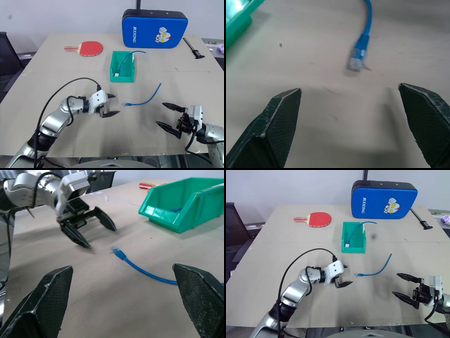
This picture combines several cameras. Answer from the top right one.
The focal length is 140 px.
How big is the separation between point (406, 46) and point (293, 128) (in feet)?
0.368

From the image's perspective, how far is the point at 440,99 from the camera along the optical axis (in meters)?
0.070

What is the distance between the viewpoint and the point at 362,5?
0.153m

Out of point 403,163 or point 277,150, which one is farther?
point 403,163

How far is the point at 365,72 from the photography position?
0.383 ft

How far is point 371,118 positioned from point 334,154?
3.5 cm

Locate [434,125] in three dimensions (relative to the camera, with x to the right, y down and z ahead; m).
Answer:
(0.045, 0.019, 0.065)

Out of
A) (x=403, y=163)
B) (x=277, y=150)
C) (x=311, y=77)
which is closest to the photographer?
(x=277, y=150)

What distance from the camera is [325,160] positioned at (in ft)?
0.285

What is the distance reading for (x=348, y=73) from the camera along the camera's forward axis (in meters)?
0.117

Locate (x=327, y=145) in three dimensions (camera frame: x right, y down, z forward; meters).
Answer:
(-0.007, 0.041, 0.092)

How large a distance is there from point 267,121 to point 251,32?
13.2 cm

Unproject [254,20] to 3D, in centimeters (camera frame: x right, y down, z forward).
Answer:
(-9.5, -7.2, 15.9)

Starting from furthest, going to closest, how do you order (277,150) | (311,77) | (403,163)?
(311,77) > (403,163) > (277,150)

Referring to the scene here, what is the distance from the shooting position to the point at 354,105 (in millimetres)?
106

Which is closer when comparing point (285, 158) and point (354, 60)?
point (285, 158)

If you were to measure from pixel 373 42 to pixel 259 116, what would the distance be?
0.352 feet

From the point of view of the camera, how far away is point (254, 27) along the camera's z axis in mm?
154

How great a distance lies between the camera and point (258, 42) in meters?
0.144

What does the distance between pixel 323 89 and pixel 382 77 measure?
4.8cm

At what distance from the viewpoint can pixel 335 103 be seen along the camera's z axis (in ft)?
0.352

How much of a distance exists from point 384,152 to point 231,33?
16.6 centimetres
